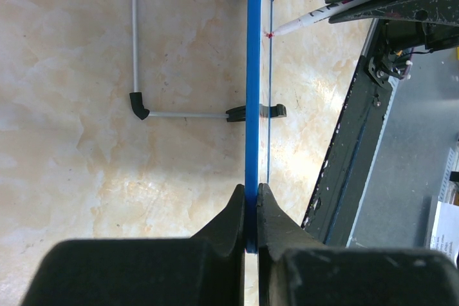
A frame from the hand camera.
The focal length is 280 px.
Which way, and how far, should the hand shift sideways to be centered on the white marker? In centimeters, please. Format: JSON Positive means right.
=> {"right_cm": 4.9}
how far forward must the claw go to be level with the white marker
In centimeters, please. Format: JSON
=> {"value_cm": 17.1}
